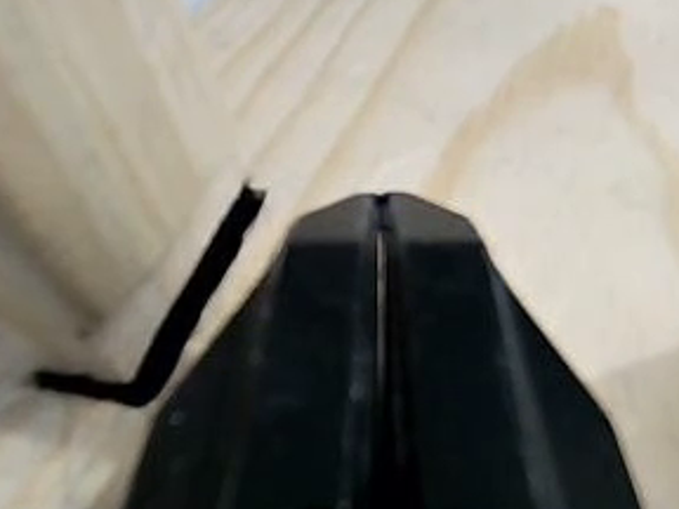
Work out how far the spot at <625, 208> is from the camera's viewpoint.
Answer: About 11 centimeters.
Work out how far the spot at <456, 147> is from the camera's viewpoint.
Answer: About 12 centimeters.
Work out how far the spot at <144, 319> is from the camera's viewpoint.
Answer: About 9 centimeters.
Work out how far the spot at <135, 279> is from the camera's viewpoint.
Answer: About 8 centimeters.
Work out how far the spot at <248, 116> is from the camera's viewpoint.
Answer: About 12 centimeters.
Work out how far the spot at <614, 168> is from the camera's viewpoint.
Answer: About 12 centimeters.
